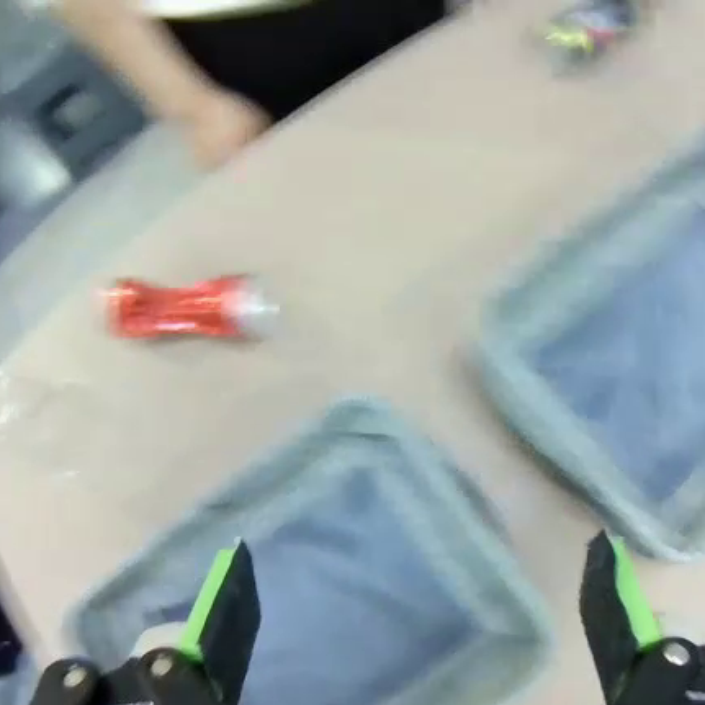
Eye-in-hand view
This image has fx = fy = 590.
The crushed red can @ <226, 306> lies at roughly 17.3 in from the camera.
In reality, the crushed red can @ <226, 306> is 1.5 in wide.
